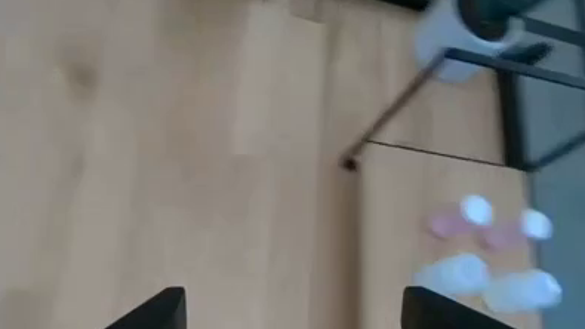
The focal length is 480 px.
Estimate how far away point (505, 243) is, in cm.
46.7
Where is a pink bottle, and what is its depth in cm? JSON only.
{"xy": [468, 215], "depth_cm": 42.2}
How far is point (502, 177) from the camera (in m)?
0.521
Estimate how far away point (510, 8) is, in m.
0.496
